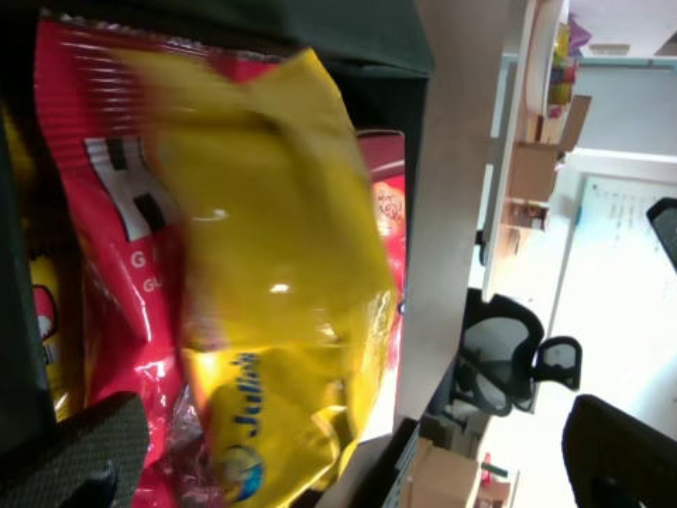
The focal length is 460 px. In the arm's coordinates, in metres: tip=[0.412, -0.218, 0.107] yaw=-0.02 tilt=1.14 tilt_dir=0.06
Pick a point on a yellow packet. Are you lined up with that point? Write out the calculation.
Yellow packet: pixel (292, 294)
Spot straight below the gripper: (220, 375)
Error right in the picture ~ 0.018 m
Error up in the picture ~ 0.015 m
Picture right, in the arm's axes = (cos(yaw), sin(yaw)) = (cos(-0.02), sin(-0.02)) = (1.000, -0.020)
Picture up, in the arm's axes = (-sin(yaw), cos(yaw)) = (0.020, 1.000)
Move = error right * picture right + error up * picture up = 0.018 * (1.000, -0.020) + 0.015 * (0.020, 1.000) = (0.018, 0.015) m
Goal = tip + move = (0.412, -0.218) + (0.018, 0.015) = (0.430, -0.203) m
Distance to move = sqrt(0.018**2 + 0.015**2) = 0.023 m
Lined up (within 0.02 m)? 0.023 >= 0.02, so no
